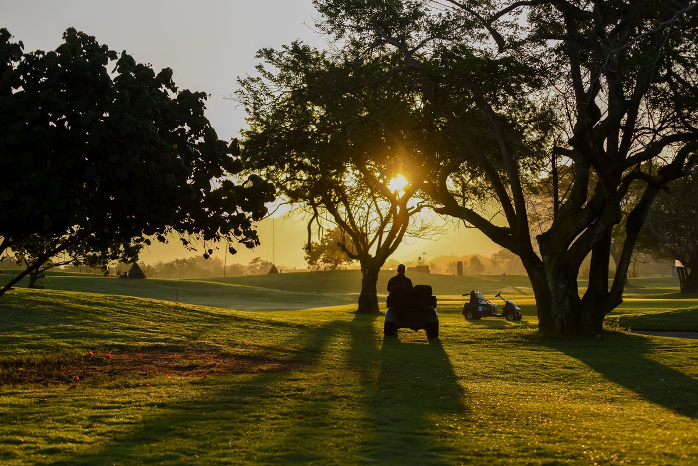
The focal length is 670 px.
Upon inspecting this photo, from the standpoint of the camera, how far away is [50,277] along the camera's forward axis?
77812mm

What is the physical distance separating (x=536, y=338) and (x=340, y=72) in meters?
10.3

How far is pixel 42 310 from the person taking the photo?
21094mm

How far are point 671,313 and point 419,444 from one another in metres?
25.1

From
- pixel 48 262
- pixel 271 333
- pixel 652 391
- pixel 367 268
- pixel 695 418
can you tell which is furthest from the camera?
pixel 367 268

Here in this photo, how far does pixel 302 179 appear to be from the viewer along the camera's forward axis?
31.7 m

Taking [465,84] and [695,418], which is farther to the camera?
[465,84]

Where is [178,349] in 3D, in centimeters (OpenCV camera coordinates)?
(-408, 279, 1605)

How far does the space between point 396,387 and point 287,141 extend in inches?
611

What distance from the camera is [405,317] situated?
1972 centimetres

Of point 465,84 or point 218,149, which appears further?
point 465,84

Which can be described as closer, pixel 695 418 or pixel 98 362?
pixel 695 418

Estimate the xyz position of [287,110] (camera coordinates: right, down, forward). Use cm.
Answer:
(-235, -470, 2564)

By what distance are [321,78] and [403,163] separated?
281 inches

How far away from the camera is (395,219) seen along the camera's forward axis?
33.4m

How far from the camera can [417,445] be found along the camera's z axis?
22.8ft

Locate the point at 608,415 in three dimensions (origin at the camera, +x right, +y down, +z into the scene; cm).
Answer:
(331, 233, 855)

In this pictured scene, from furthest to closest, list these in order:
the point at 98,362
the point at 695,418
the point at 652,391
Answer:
the point at 98,362, the point at 652,391, the point at 695,418

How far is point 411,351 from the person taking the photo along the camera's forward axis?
55.4 feet

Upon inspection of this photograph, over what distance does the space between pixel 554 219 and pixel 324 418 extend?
14.3 metres

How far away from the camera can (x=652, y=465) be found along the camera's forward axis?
5941mm

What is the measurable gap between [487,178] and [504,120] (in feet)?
19.0

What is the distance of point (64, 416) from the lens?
27.3 ft
